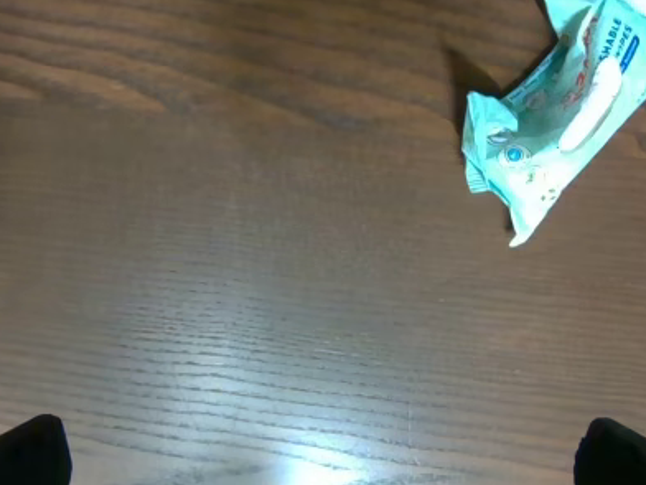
### how much distance between gripper fingers and the packet near <536, 134>
about 196 millimetres

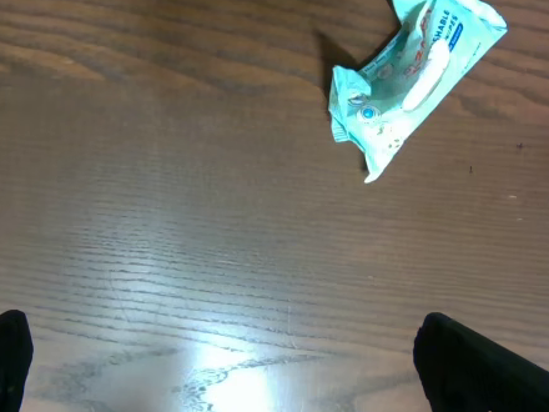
### how much distance between gripper fingers and the mint packet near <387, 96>
about 196 millimetres

